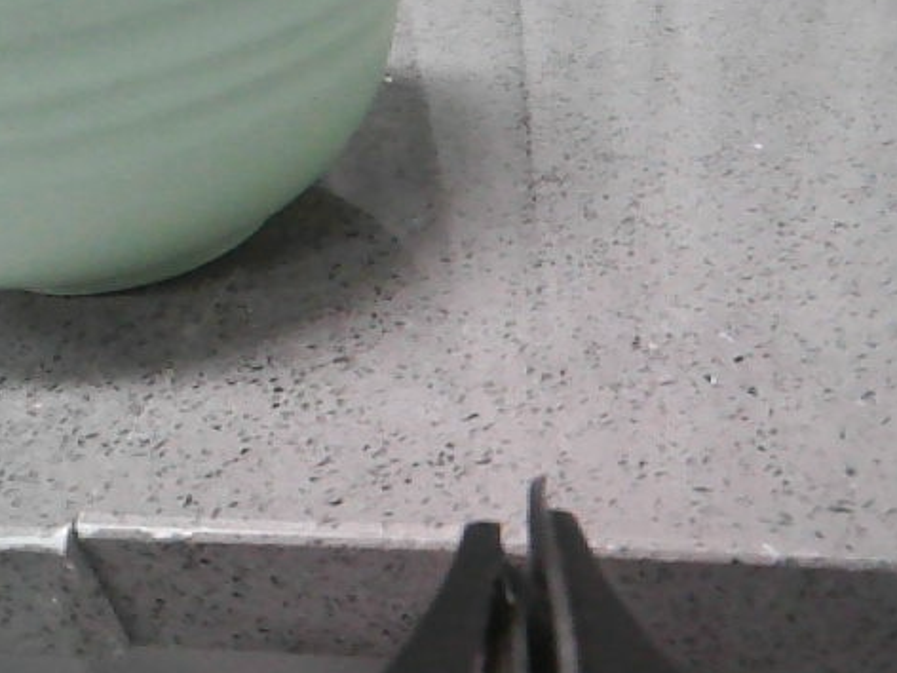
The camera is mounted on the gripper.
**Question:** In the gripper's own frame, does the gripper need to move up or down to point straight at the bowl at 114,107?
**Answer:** up

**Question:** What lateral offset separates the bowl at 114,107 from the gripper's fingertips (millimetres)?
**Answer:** 79 left

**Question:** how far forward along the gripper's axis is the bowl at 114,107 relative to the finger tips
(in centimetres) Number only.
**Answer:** 8.8

